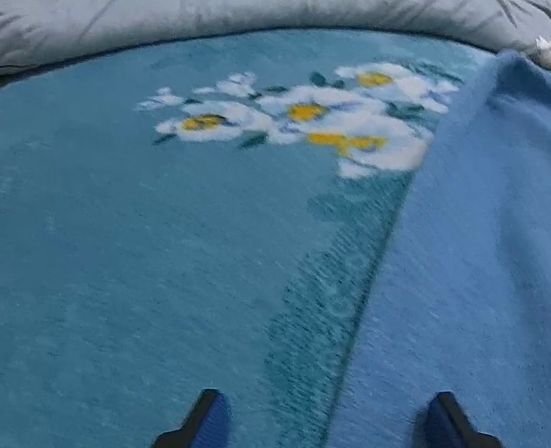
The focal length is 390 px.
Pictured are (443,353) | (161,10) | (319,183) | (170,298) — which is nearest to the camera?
(443,353)

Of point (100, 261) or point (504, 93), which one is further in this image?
point (504, 93)

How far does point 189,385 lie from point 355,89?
8.87 inches

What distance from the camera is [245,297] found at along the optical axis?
0.148m

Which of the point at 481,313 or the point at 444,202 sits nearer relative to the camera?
the point at 481,313

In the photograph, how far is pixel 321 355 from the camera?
5.13 inches

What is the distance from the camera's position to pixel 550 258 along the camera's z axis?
0.150 meters

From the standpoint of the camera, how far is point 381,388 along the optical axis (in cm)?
11.8

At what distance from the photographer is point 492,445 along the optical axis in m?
0.072

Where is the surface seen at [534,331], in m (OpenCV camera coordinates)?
(0.106, 0.041, 0.129)

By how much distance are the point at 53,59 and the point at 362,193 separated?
32.1cm

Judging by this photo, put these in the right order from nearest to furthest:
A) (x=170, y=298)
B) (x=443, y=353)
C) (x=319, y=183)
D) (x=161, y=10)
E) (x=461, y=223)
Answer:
(x=443, y=353), (x=170, y=298), (x=461, y=223), (x=319, y=183), (x=161, y=10)

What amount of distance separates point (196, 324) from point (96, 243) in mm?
68

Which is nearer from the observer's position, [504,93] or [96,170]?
[96,170]

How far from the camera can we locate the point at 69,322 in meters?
0.139

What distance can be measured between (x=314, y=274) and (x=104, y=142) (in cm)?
15.8

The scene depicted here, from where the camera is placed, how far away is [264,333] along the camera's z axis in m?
0.137

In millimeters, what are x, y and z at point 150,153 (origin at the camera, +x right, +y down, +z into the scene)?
(-72, -43, 214)

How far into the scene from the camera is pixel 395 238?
158 millimetres

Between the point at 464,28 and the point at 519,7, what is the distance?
0.154 meters

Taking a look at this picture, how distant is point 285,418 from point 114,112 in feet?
0.748

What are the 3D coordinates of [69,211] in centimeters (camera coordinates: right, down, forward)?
(-10.8, -1.0, 18.2)

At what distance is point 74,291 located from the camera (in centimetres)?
14.9
